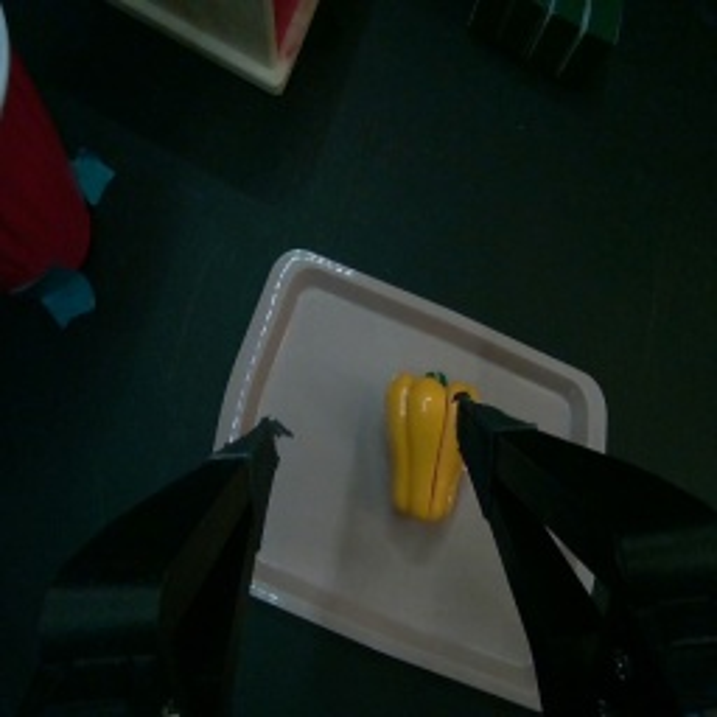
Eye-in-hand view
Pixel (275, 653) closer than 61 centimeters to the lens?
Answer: Yes.
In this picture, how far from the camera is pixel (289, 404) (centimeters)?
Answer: 25.4
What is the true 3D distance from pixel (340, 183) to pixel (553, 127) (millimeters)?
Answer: 148
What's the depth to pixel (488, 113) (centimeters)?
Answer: 29.1
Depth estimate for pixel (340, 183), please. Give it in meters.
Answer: 0.275
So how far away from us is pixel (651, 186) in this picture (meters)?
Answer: 0.293
